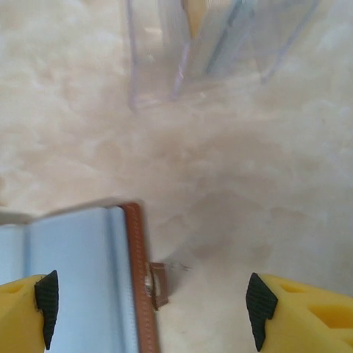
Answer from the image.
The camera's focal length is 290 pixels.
Distance from the claw tips to the credit cards at x=197, y=13 is estimated at 133mm.
